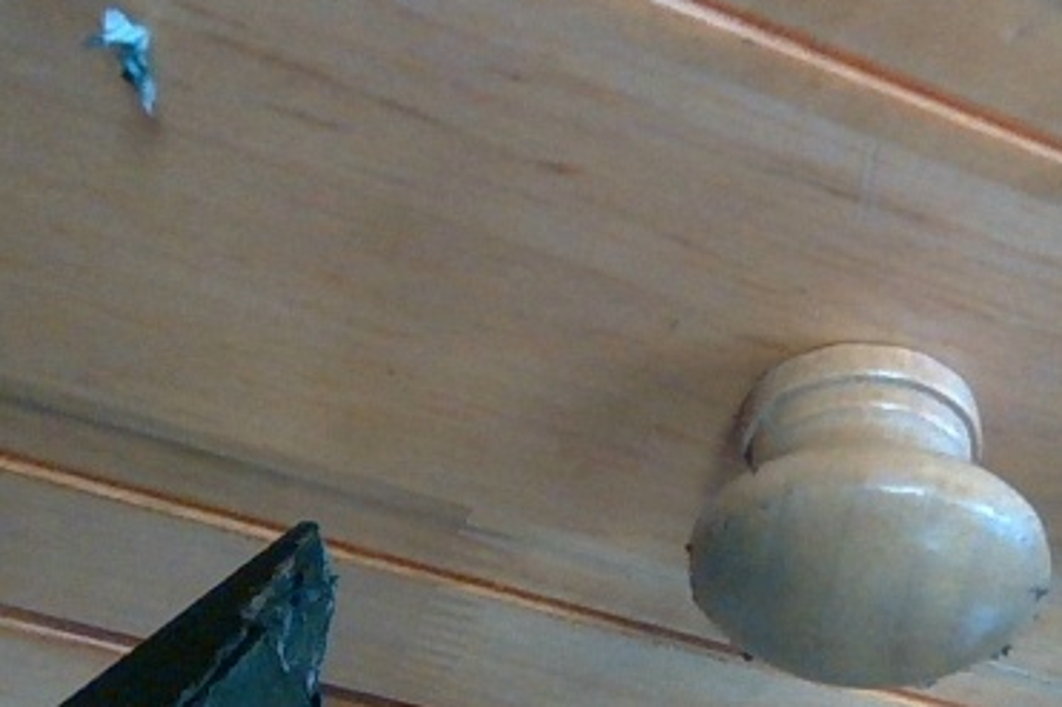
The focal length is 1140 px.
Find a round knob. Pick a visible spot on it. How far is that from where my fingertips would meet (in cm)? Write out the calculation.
Where the fingertips would meet: at (775, 547), depth ≈ 10.0 cm
Round knob: at (865, 562), depth ≈ 7.8 cm
Ahead = object depth − fingertip depth = 7.8 − 10.0 = -2.2 cm
Right of the fingertips ≈ 0.4 cm
Down from the fingertips ≈ -0.4 cm
Straight-line distance = √(ahead² + right² + down²) = √((-2.2)² + 0.4² + (-0.4)²) = 2.3 cm
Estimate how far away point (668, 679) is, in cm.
13.0
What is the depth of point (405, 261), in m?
0.085
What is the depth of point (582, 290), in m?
0.086
